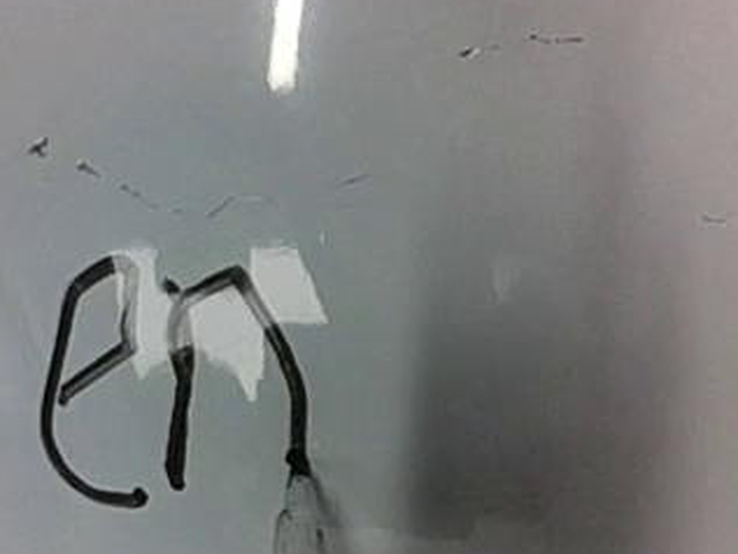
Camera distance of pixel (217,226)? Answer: Around 12.9 centimetres.
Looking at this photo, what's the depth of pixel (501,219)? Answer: Around 12.6 centimetres.
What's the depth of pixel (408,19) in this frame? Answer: Around 12.2 centimetres.
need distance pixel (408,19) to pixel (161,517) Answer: Around 9.6 centimetres.
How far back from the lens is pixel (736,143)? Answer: Around 12.2 centimetres.
